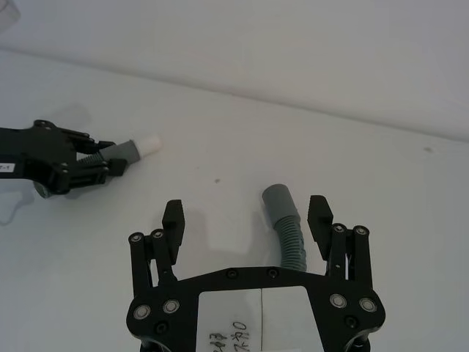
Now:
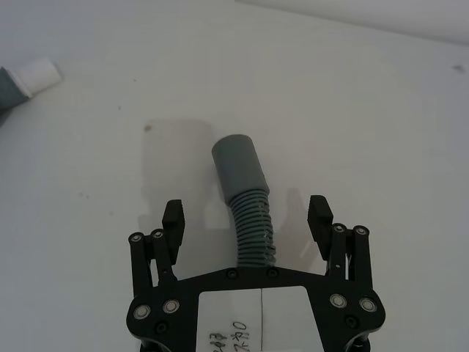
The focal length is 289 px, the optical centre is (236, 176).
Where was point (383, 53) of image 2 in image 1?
[373, 139]
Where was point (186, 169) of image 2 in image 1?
[241, 205]
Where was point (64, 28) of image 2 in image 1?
[162, 118]
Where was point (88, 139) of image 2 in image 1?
[178, 184]
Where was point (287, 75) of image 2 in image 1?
[307, 151]
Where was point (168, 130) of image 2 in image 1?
[229, 181]
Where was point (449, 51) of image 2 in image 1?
[420, 139]
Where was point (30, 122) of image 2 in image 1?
[142, 172]
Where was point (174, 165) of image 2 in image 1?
[234, 203]
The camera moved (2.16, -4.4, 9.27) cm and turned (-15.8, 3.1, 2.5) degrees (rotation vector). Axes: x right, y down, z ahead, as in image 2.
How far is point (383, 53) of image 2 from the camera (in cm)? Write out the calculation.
Match in image 1: (373, 139)
Lens distortion: small
Without the rotation = (373, 139) rotated by (15.8, -3.1, -2.5) degrees = (361, 49)
Shift in x = 361 - 383 = -22 px
Pixels from centre = 361 - 236 = 125 px
Depth = (focal length · move right - pixels from centre · move ahead) / shift = (289 · 2.16 - 125 · 9.27) / (-22) = (624.24 - 1158.75) / (-22) = -534.51 / (-22) = 24.3 cm
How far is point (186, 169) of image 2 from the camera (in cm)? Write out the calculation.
Match in image 1: (241, 205)
Lens distortion: small
Without the rotation = (241, 205) rotated by (15.8, -3.1, -2.5) degrees = (225, 125)
Shift in y = 125 - 169 = -44 px
Pixels from centre = 125 - 176 = -51 px
Depth = (focal length · move down - pixels from centre · move ahead) / shift = (289 · (-4.4) - (-51) · 9.27) / (-44) = (-1271.6 - (-472.77)) / (-44) = -798.83 / (-44) = 18.2 cm
